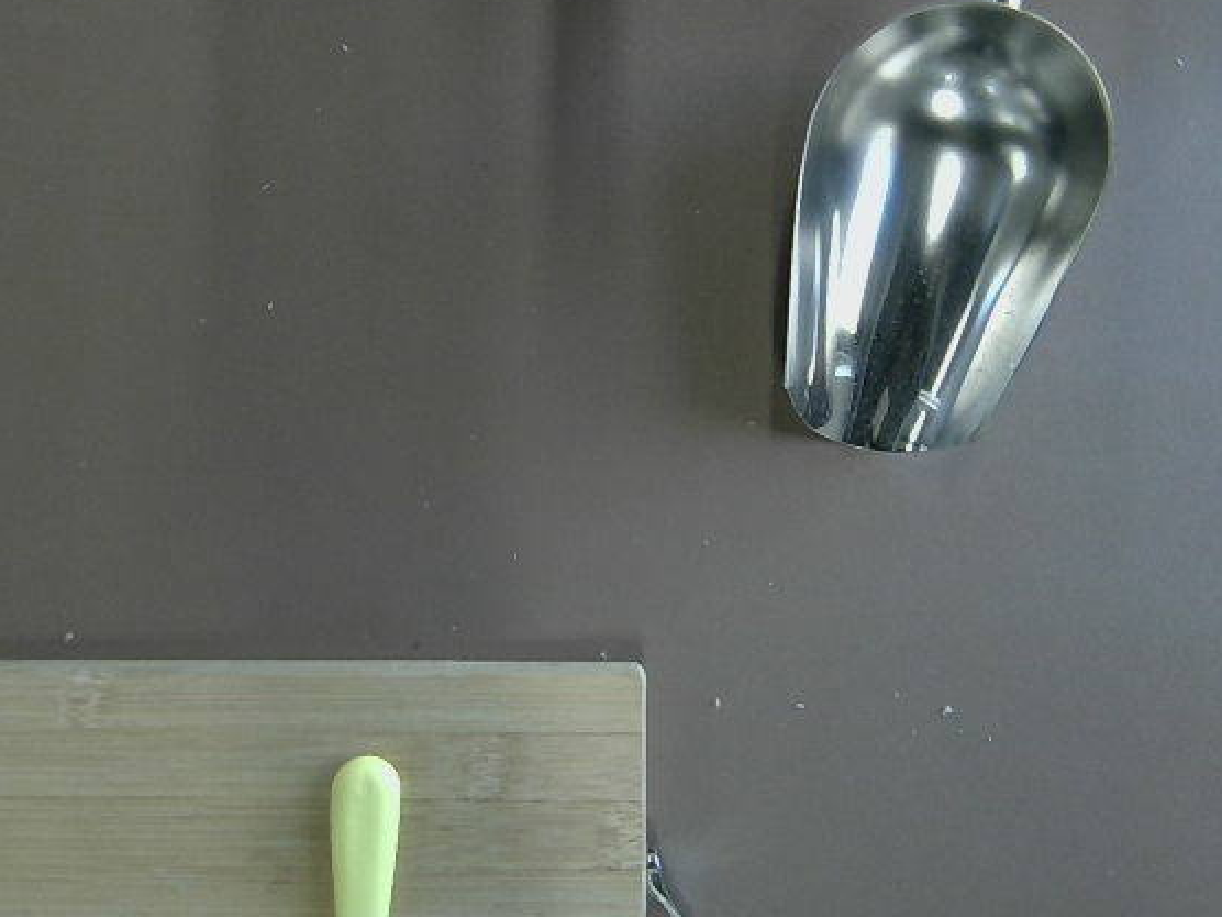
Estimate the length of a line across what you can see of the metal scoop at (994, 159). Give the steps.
Actual span ≈ 9.6 cm
Edges: (807, 131), (1107, 177)
Span in pixels = √((1107 - 807)² + (177 - 131)²) = 304 px
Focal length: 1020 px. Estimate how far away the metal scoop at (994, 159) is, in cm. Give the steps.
Depth = focal length · actual span / span in pixels = 1020 · 9.6 / 304 = 32.2 cm
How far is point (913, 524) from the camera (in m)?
0.36
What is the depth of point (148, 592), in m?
0.35
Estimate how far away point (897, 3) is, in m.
0.36
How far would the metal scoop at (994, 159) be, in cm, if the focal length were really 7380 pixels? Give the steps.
Depth = focal length · actual span / span in pixels = 7380 · 9.6 / 304 = 233.1 cm
